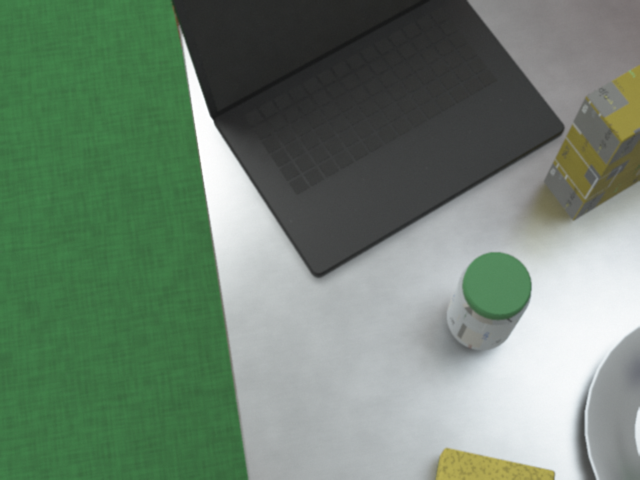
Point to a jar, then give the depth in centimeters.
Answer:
(489, 300), 100.1 centimeters

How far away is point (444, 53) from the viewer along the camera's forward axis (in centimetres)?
121.4

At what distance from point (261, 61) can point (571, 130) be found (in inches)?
13.29

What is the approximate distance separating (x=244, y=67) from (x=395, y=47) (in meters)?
0.182

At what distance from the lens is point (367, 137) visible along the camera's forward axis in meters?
1.178

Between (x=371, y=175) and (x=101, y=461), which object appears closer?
(x=371, y=175)

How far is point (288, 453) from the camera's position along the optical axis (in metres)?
1.069

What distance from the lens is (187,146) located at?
204.4cm

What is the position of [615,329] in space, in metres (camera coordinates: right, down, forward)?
(0.306, 0.093, 1.116)

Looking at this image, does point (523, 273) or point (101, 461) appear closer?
point (523, 273)

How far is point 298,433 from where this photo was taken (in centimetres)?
107.6

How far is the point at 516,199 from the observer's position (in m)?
1.166

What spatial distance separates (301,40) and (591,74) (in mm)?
333

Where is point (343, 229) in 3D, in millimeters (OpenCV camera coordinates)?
(25, -11, 1140)

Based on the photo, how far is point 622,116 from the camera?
98.0 cm

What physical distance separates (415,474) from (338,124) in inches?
15.16

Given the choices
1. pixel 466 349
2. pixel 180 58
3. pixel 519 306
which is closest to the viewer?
pixel 519 306

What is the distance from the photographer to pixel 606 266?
114.0cm
